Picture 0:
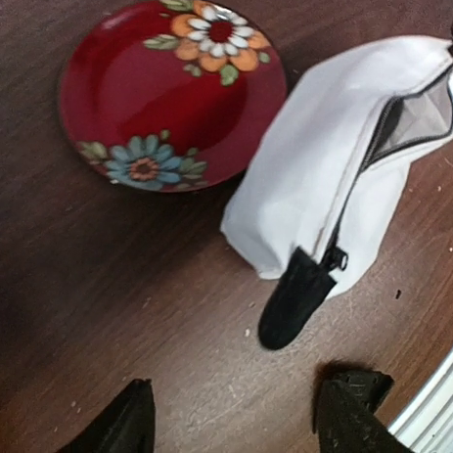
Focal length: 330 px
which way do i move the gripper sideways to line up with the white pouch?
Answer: right
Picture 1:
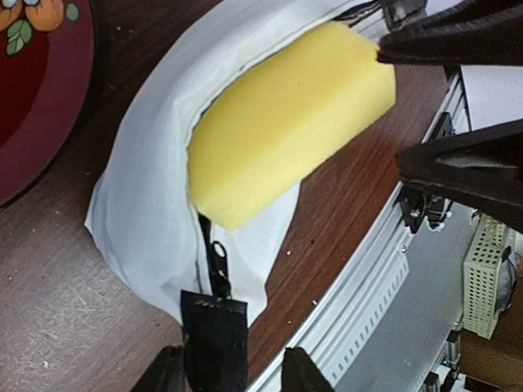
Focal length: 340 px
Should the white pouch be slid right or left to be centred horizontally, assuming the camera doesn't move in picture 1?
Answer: right
